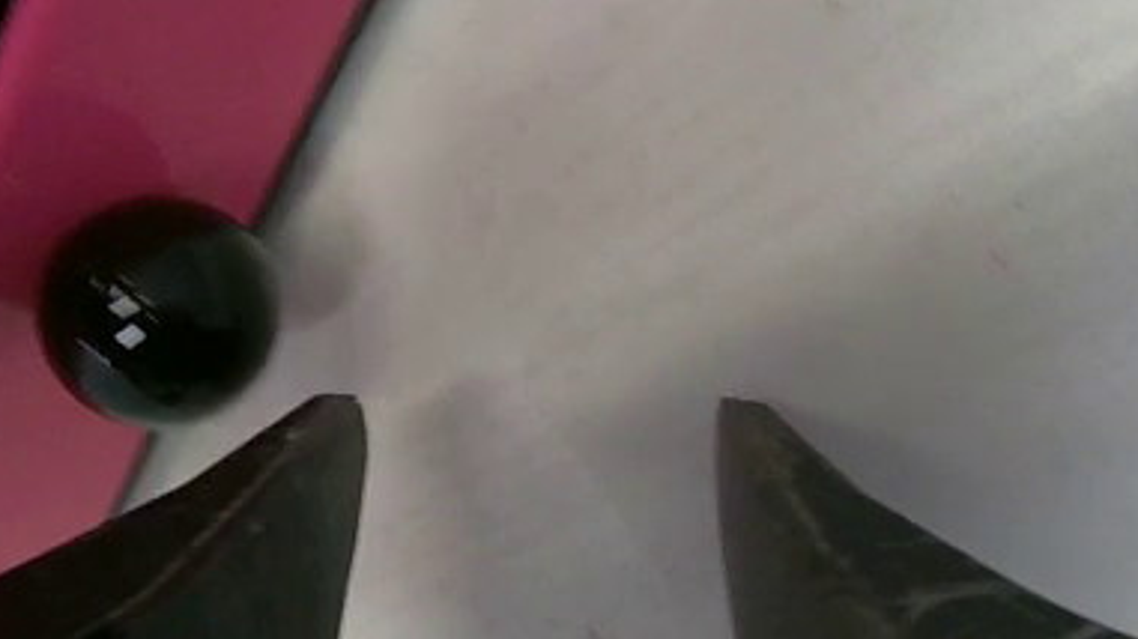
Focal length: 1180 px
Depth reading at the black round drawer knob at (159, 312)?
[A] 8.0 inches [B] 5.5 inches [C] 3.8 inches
B
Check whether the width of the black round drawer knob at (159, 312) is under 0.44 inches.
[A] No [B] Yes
A
